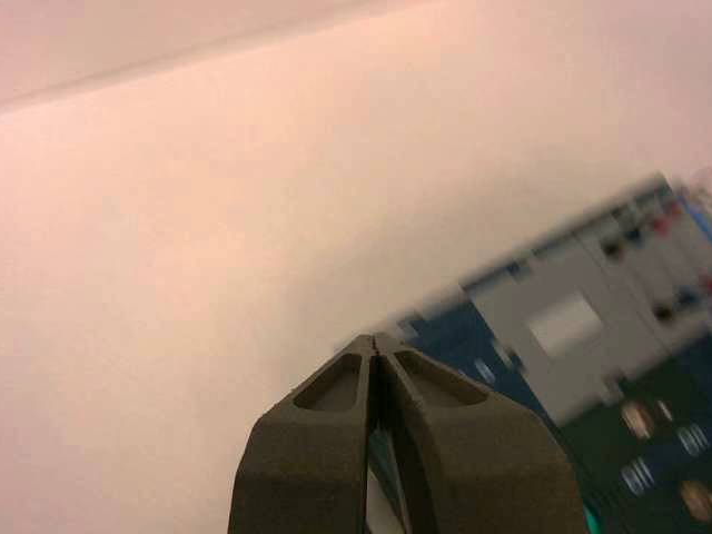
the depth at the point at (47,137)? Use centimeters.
Depth: 48.5 cm.
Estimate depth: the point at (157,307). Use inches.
Maybe 16.6 in.
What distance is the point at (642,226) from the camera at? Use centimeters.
Roughly 37.4 cm.
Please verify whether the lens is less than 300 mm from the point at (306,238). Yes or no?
No.
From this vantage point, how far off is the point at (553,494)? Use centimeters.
I'd estimate 7.0 cm.
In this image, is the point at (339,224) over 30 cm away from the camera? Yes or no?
Yes.
